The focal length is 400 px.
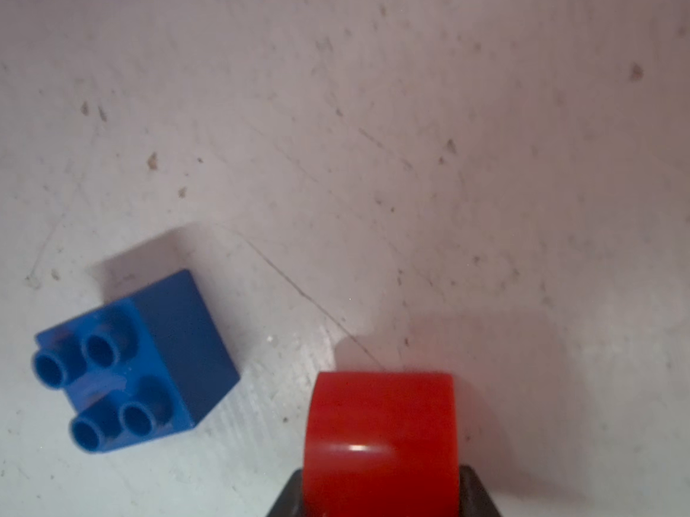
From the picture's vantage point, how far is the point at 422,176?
86 mm

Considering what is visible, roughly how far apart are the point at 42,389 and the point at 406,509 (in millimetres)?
124

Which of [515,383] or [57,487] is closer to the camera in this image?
[515,383]

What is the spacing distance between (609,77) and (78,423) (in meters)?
0.136

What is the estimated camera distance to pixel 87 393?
0.335 feet

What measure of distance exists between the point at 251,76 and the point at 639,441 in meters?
0.119

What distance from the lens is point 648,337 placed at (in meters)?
0.080

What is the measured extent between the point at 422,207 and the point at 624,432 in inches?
2.71

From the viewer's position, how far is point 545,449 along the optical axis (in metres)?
0.094

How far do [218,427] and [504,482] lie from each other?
0.270ft

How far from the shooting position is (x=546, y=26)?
0.238ft

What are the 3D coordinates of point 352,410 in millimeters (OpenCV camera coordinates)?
(2, 29, 81)

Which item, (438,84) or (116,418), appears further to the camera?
(116,418)

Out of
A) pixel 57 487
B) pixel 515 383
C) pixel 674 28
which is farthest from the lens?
pixel 57 487

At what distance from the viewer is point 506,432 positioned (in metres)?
0.096

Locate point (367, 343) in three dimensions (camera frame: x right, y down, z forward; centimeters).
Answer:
(0.6, 2.0, 10.1)

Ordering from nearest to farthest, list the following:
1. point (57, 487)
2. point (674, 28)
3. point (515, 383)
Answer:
point (674, 28) < point (515, 383) < point (57, 487)

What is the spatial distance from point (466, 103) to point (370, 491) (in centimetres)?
7.5

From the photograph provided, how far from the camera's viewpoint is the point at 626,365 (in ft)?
0.272

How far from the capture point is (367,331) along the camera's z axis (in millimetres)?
100

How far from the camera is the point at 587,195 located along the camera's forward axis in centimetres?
7.7

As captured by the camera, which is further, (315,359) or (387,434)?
(315,359)

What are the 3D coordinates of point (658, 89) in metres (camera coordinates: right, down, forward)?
(0.059, -0.030, 0.069)
